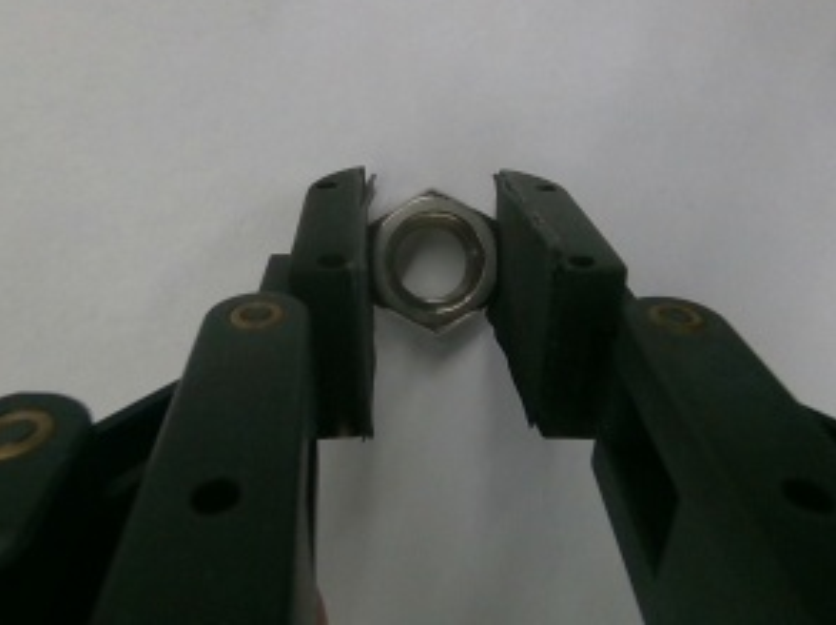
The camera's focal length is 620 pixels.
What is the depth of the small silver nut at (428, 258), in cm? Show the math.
Actual size ≈ 2.0 cm
Endpoints: (374, 231), (492, 290)
Apparent size = sqrt((492 - 374)^2 + (290 - 231)^2) = 132 px
Depth = focal length * actual size / apparent size = 620 * 2.0 / 132 = 9.4 cm
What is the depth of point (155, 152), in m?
0.110
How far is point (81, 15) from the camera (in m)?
0.109
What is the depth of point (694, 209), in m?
0.113
